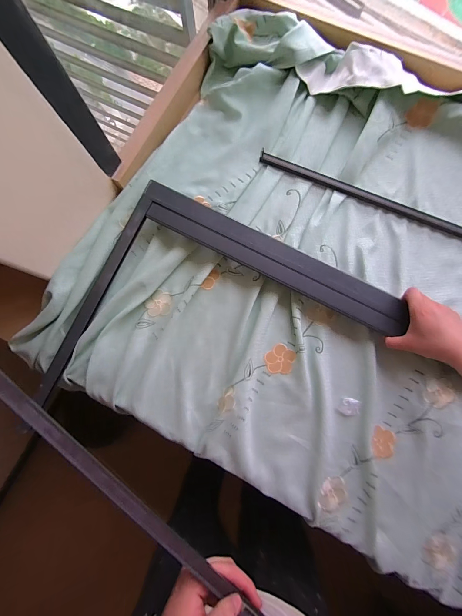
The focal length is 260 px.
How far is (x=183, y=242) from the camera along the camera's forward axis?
1.853 ft

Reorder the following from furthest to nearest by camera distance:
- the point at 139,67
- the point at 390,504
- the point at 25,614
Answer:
the point at 25,614, the point at 139,67, the point at 390,504

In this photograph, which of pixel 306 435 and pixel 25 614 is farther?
pixel 25 614

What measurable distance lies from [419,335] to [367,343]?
91mm

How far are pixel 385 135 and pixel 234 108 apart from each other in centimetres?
34.8

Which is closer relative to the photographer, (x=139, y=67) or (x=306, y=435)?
(x=306, y=435)

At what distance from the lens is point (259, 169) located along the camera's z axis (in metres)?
0.594

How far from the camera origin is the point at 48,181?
16.63 inches

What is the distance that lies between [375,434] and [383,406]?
0.056 m

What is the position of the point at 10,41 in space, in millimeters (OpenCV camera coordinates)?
(-259, -313, 303)

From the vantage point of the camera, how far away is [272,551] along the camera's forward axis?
0.611 m

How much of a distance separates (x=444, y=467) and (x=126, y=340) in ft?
2.202

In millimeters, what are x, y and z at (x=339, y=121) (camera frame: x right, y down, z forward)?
(255, -438, 607)

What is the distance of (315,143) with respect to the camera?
600mm

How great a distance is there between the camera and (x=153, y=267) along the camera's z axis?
1.811 ft

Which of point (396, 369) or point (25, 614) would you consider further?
point (25, 614)

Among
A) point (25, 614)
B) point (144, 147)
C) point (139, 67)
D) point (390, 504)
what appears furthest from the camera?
point (25, 614)

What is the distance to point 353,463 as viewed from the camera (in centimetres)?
49.4

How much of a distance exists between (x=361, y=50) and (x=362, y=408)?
75.3 centimetres

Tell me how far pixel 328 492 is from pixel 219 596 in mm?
277

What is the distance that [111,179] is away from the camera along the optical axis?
533 mm

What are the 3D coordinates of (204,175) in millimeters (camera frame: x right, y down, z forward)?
(-60, -305, 593)

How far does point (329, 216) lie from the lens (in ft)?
1.843
